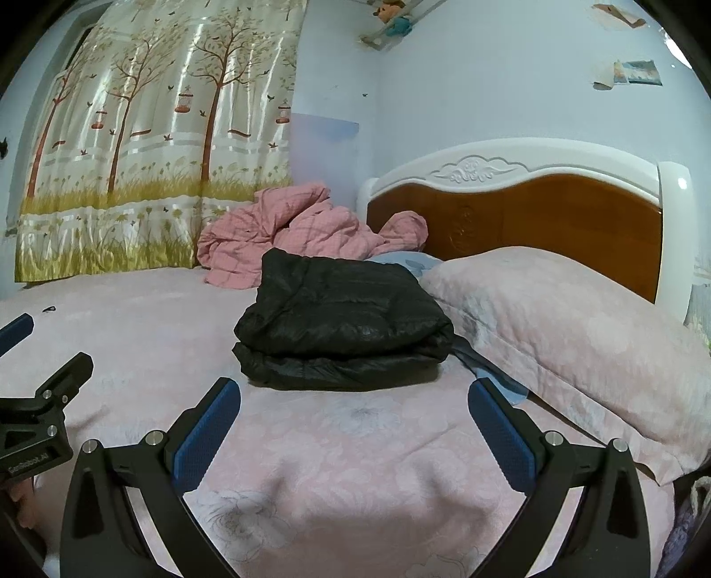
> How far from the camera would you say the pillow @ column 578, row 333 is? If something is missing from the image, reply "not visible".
23.8 centimetres
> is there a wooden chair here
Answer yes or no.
no
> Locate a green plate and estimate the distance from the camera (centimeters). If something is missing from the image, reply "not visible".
not visible
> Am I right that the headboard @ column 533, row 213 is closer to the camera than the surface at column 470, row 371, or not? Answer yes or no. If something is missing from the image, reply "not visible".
no
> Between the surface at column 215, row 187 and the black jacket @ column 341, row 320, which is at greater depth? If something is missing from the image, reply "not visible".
the surface at column 215, row 187
